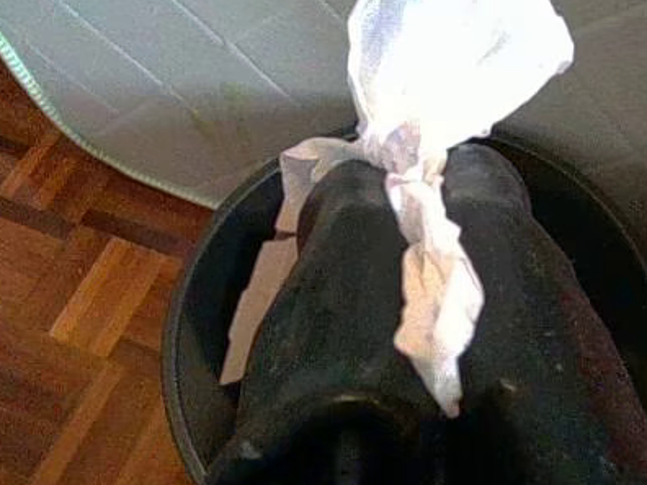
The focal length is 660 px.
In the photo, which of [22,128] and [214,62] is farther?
[22,128]

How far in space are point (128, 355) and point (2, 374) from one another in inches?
5.36

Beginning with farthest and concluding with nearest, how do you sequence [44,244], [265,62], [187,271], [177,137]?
[44,244]
[177,137]
[265,62]
[187,271]

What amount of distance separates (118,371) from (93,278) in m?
0.12

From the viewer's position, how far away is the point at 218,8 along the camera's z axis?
0.48 metres

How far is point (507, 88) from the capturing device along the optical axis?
7.7cm

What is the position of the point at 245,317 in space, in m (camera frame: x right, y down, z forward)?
(-0.051, 0.049, 0.444)

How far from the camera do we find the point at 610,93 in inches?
15.04

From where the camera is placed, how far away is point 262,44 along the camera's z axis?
48.9 cm

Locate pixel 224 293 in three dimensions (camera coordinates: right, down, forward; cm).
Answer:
(-6.6, 3.3, 44.9)

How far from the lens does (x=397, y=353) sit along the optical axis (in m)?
0.06

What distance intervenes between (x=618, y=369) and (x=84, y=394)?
2.464ft

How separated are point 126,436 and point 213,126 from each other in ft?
1.10

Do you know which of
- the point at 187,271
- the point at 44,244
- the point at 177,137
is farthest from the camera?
the point at 44,244

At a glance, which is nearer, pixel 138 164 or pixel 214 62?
pixel 214 62

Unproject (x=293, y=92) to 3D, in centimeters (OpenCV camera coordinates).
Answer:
(-2.5, -12.1, 52.4)

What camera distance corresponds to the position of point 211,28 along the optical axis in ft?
1.63

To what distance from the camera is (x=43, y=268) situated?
0.82m

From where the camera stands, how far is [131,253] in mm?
813

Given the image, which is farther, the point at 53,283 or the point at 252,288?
the point at 53,283

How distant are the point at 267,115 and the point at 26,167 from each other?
465mm

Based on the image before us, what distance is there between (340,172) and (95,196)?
82.9 centimetres

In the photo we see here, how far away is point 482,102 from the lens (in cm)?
7.7
